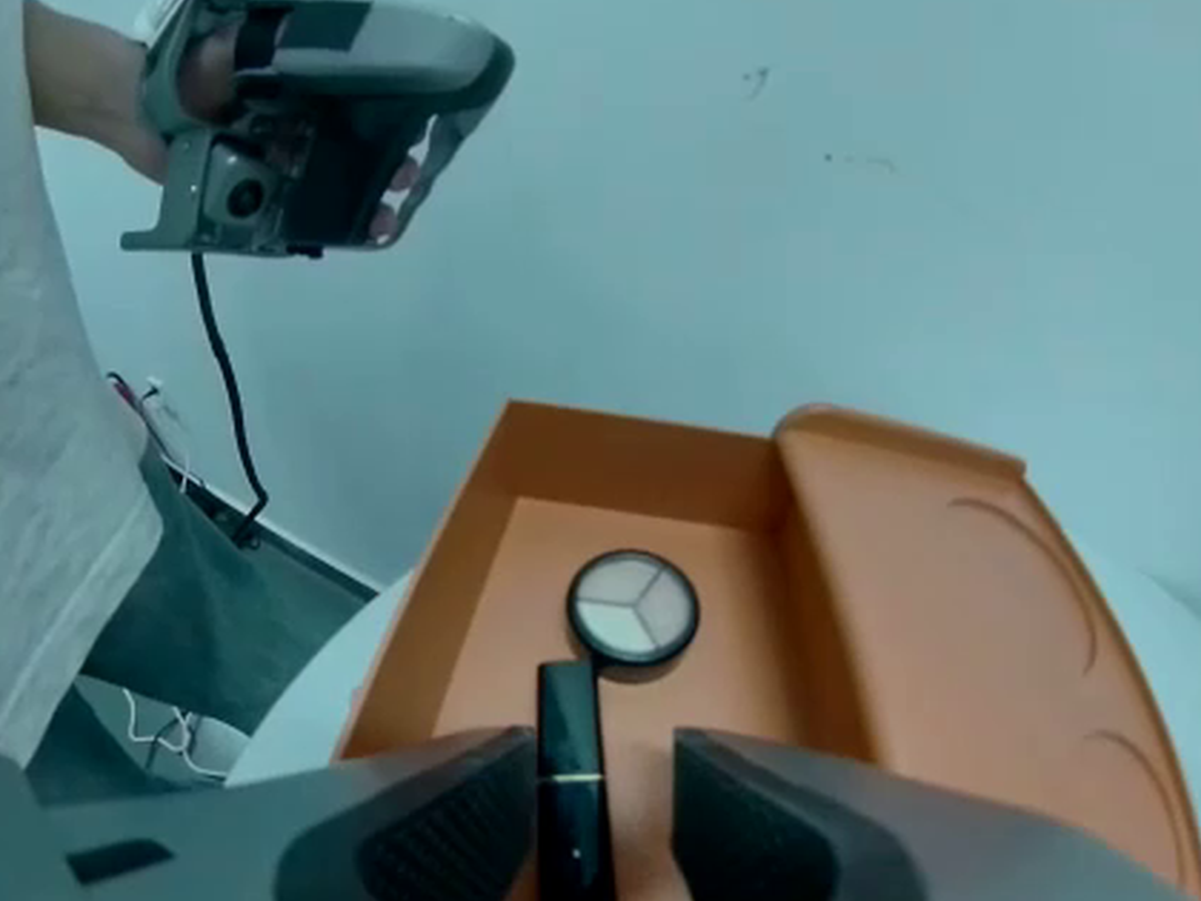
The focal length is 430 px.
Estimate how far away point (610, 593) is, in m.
0.16
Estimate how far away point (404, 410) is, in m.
0.50
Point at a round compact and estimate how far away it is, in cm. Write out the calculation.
Pixel: (633, 604)
Endpoints: (567, 607), (699, 607)
Apparent size = 699 - 567 = 132 px
Physical size ≈ 4.9 cm
Depth = focal length · physical size / apparent size = 430 · 4.9 / 132 = 16.0 cm
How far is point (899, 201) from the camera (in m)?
0.21
